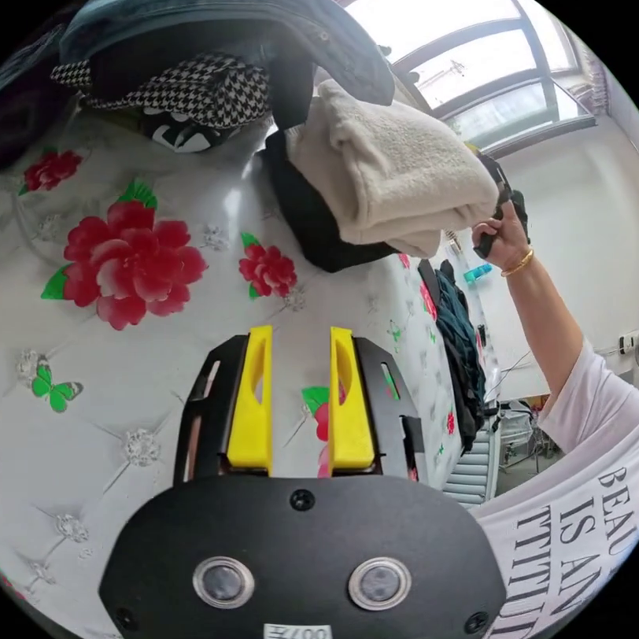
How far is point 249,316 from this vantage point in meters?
0.25

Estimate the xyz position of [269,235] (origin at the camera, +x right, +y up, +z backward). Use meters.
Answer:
(-0.072, 0.122, -0.305)

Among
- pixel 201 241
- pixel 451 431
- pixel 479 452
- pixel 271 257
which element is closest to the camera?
pixel 201 241

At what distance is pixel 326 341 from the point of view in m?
0.32

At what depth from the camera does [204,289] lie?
0.723 ft

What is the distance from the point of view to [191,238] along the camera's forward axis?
0.22m

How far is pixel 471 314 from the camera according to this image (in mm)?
1464

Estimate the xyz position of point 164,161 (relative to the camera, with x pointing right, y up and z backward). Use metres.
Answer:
(-0.207, 0.219, -0.212)

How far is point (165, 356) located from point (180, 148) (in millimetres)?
289

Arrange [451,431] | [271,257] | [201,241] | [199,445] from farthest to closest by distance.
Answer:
[451,431]
[271,257]
[201,241]
[199,445]

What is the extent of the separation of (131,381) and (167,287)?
99 mm

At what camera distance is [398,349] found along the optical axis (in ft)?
1.52

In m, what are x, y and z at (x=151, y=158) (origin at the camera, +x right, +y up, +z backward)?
(-0.222, 0.220, -0.198)

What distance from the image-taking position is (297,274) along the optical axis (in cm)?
32.0

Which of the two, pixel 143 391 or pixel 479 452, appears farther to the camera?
pixel 479 452

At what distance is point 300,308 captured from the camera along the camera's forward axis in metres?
0.31

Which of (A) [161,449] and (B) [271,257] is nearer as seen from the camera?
(A) [161,449]

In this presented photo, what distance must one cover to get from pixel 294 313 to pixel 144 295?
184 mm

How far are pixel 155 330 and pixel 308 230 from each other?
0.816 feet

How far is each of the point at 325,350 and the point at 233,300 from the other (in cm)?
14.6

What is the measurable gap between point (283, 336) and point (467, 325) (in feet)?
3.10

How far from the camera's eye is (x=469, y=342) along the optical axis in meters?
0.81

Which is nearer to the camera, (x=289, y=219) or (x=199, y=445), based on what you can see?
(x=199, y=445)
